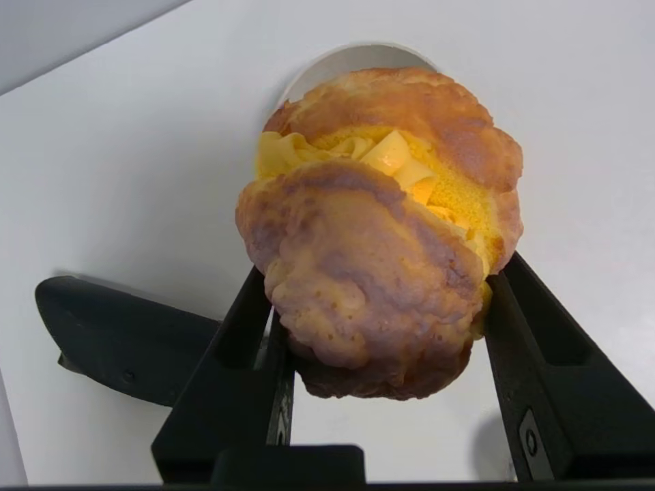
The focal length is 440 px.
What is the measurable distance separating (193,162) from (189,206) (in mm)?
34

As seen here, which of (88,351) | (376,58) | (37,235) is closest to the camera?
(376,58)

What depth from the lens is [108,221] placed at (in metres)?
0.366

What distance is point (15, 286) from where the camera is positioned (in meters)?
0.388

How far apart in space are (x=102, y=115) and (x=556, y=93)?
34.9 cm

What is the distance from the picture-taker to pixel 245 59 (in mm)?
338

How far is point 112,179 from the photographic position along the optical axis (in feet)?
1.203

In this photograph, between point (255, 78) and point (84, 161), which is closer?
point (255, 78)

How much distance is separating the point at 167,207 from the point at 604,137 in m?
0.315

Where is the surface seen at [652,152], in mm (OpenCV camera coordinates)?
(202, -58, 262)

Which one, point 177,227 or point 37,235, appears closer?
point 177,227

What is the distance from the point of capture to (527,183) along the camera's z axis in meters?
0.281

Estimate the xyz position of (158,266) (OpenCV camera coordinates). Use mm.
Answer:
(-133, 16, 352)

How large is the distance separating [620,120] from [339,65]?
18.1cm

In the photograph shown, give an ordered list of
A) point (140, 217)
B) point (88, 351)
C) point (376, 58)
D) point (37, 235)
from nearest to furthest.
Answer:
point (376, 58) < point (88, 351) < point (140, 217) < point (37, 235)

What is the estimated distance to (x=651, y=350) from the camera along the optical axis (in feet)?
0.850

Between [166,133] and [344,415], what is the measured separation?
25.6 cm

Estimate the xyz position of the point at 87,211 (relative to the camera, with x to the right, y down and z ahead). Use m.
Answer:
(-0.199, -0.028, 0.372)

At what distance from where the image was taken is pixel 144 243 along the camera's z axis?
0.357 metres

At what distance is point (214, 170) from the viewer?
1.122 ft

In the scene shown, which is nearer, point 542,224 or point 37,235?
point 542,224

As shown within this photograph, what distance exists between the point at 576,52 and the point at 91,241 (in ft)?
1.271

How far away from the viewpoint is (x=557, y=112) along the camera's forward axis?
278mm
